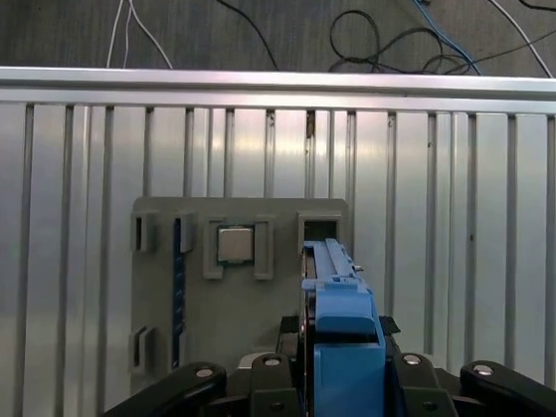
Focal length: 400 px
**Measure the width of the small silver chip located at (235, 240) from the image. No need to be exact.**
Close to 32 mm.

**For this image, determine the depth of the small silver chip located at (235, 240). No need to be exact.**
Roughly 367 mm from the viewpoint.

